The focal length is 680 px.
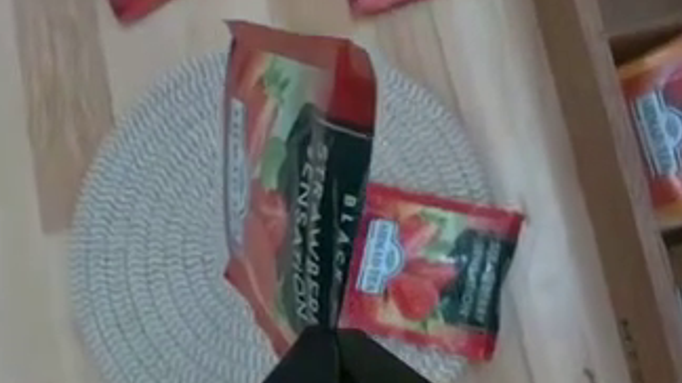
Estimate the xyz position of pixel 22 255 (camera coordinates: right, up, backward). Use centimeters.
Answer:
(-15.9, -3.2, -32.3)

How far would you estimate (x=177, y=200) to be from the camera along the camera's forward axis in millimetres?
319

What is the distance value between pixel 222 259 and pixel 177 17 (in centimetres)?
12.7

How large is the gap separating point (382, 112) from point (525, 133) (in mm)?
66

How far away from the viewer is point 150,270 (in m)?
0.313

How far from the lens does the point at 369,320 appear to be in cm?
29.6

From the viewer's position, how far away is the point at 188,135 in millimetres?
325

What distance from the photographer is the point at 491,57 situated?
33.2 centimetres

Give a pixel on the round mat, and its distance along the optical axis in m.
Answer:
[161,306], 0.308 m

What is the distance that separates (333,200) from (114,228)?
0.734 ft

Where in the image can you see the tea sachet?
(297, 240)

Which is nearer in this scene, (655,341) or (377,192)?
(655,341)

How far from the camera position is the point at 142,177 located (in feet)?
1.059

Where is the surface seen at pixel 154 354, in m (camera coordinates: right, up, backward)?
(-0.086, -0.075, -0.303)

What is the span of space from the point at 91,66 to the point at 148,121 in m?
0.046

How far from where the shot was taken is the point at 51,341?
31.3cm

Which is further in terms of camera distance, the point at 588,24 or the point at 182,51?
the point at 182,51

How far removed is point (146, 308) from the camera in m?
0.308
